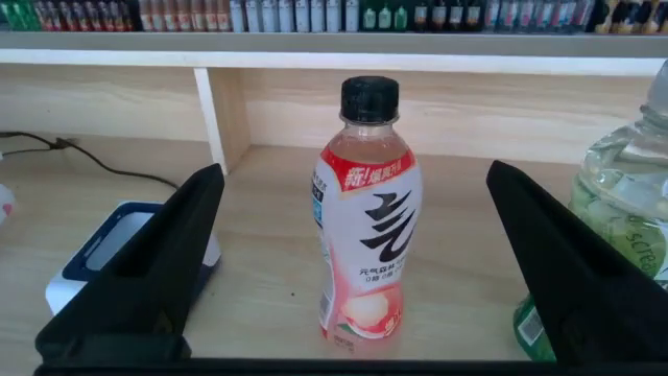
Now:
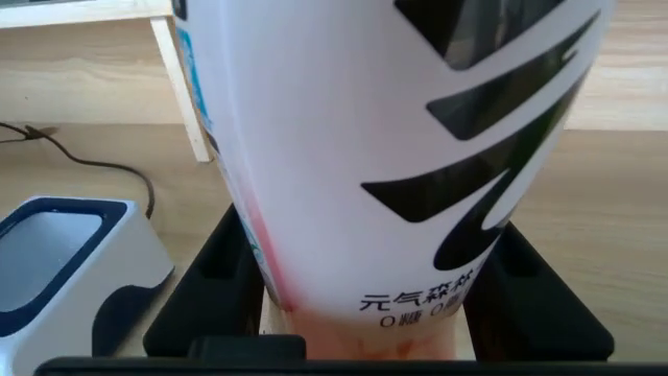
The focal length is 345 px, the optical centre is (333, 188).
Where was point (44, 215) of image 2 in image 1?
[135, 214]
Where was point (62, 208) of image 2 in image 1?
[152, 212]
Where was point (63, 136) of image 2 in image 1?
[85, 147]
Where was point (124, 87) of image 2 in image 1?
[147, 107]
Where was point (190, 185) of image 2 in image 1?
hidden
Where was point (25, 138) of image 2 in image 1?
[50, 148]
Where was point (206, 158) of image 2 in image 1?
[225, 171]
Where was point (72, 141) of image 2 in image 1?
[96, 152]
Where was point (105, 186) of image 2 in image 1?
[138, 193]
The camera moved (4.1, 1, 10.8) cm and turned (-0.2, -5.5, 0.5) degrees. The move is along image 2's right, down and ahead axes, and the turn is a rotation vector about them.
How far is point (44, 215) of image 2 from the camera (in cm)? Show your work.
Same point in image 1: (135, 214)
Lens distortion: small
With the camera's turn undone = (135, 214) rotated by (0.2, 5.5, -0.5) degrees = (177, 213)
Parallax in x = 177 - 44 = 133 px
Pixels from centre = 177 - 333 = -156 px
Depth = (focal length · move right - pixels from centre · move ahead) / parallax = (345 · 4.1 - (-156) · 10.8) / 133 = (1414.5 - (-1684.8)) / 133 = 3099.3 / 133 = 23.3 cm
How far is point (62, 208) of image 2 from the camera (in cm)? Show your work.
Same point in image 1: (152, 212)
Lens distortion: small
With the camera's turn undone = (152, 212) rotated by (0.2, 5.5, -0.5) degrees = (193, 211)
Parallax in x = 193 - 62 = 131 px
Pixels from centre = 193 - 333 = -140 px
Depth = (focal length · move right - pixels from centre · move ahead) / parallax = (345 · 4.1 - (-140) · 10.8) / 131 = (1414.5 - (-1512)) / 131 = 2926.5 / 131 = 22.3 cm
